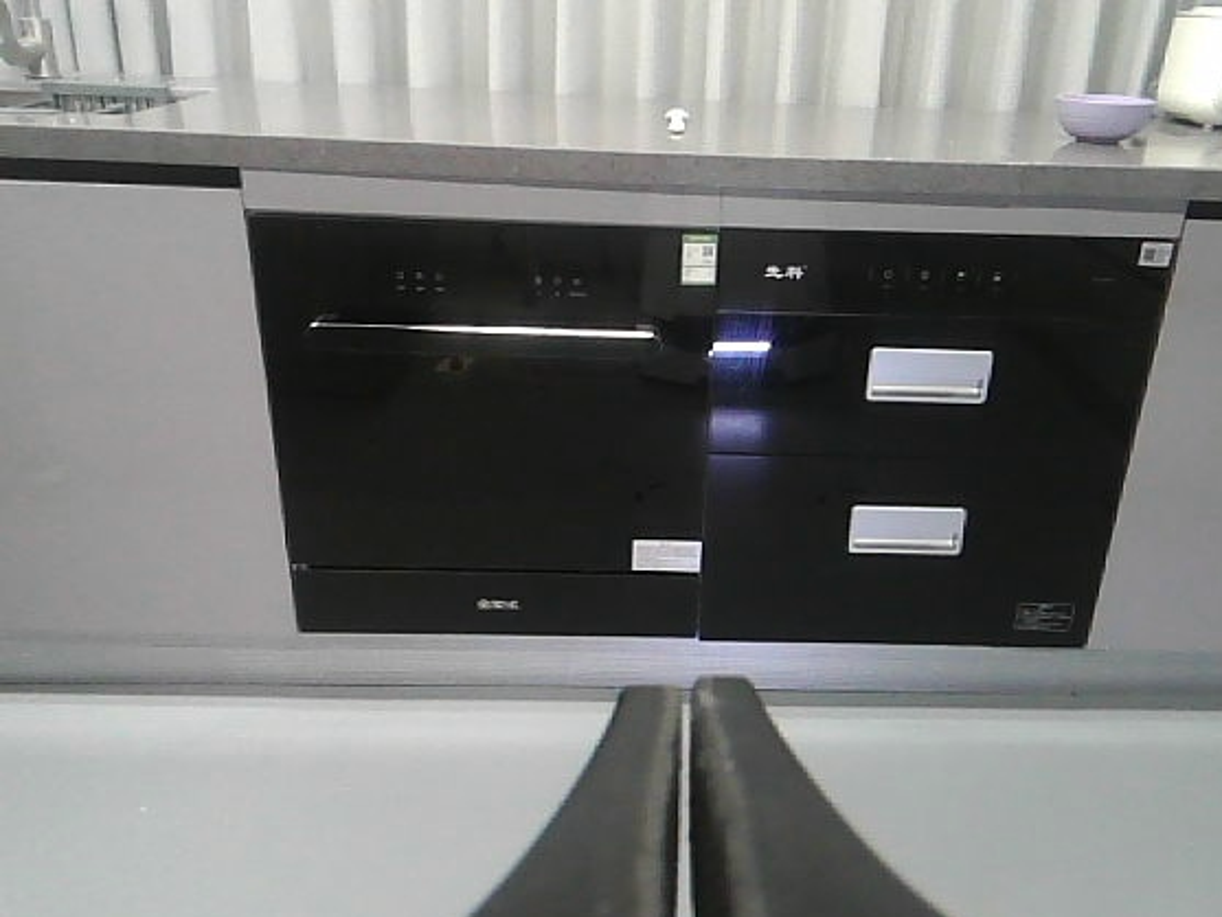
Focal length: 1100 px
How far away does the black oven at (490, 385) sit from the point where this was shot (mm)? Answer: 1453
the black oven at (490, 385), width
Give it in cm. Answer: 57.2
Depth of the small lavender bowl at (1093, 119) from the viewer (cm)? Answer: 150.1
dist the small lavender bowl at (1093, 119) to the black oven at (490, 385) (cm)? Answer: 89.1
